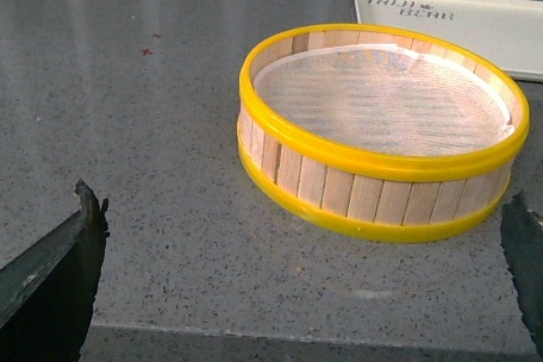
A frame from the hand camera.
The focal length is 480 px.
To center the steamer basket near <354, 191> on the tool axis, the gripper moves 0.05 metres right and 0.12 metres down.
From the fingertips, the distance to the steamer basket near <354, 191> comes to 0.20 metres.
